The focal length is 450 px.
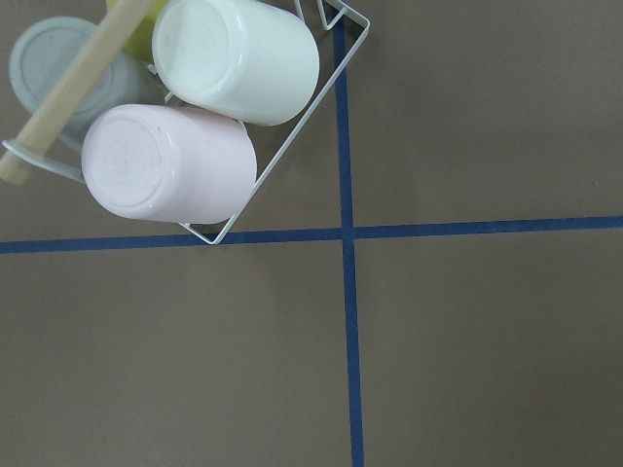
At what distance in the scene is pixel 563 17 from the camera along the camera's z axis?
15.00 inches

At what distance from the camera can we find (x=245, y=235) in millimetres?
382

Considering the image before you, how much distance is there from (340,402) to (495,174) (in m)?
0.229

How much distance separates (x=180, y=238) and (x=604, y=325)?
1.172ft

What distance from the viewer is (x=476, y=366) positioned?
0.370 meters

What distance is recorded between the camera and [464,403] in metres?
0.369

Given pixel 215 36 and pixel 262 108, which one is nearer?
pixel 215 36

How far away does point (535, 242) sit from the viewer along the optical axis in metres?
0.373

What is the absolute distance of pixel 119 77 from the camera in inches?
9.41

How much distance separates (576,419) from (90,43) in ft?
1.406

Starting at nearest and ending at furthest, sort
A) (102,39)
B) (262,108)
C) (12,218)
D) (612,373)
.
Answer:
1. (102,39)
2. (262,108)
3. (612,373)
4. (12,218)

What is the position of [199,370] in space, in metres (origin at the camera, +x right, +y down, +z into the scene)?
(-0.094, 0.112, 0.378)

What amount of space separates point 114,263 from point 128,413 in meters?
0.127

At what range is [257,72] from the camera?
0.789 feet

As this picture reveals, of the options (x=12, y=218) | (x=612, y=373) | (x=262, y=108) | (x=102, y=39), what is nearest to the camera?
(x=102, y=39)

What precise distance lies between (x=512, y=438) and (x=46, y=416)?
0.388 metres

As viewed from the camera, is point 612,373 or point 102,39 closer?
point 102,39

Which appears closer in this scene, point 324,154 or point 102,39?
point 102,39

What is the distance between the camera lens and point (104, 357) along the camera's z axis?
381 millimetres

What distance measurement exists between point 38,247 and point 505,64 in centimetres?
42.7

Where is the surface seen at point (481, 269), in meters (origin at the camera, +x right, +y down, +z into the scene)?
(0.140, 0.028, 0.374)

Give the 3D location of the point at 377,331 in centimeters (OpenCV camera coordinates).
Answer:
(5.4, 7.9, 37.4)

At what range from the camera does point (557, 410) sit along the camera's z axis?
366mm
